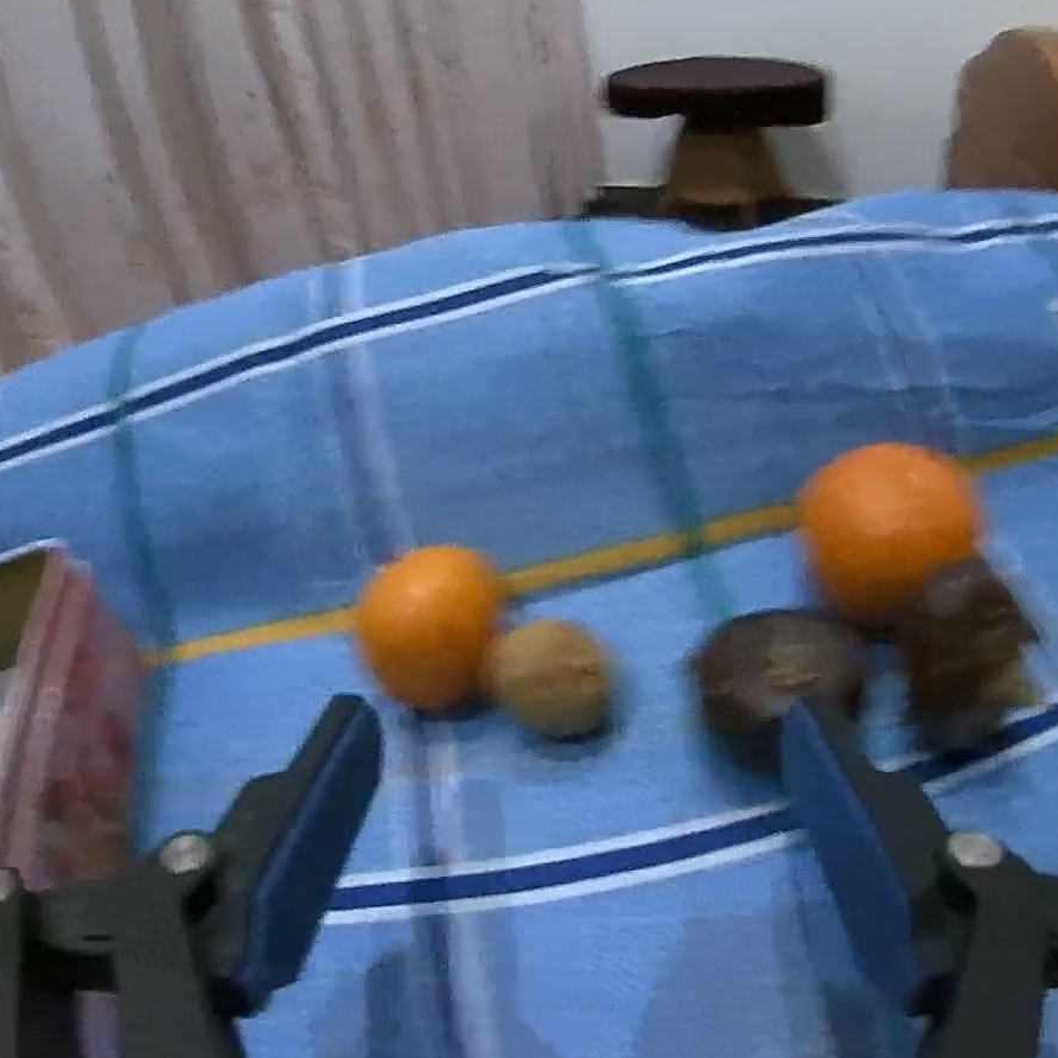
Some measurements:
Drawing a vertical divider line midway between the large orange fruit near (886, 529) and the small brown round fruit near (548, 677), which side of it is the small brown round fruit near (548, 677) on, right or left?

left

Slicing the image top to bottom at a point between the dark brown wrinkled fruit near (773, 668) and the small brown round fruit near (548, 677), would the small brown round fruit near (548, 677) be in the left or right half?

left

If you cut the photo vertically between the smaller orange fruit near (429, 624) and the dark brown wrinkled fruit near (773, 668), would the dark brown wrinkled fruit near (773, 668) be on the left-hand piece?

no

